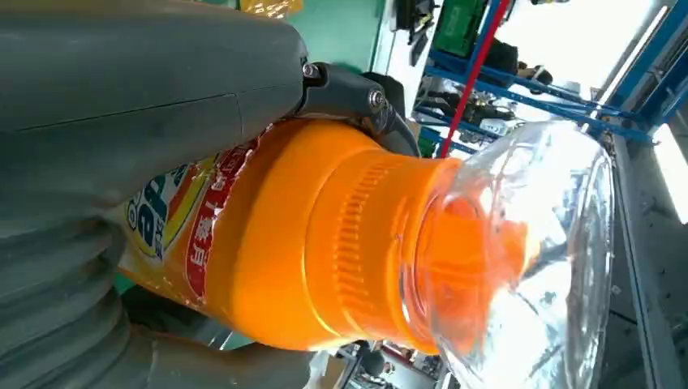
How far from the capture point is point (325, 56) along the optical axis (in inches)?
24.52

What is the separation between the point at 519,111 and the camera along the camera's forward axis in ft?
15.10
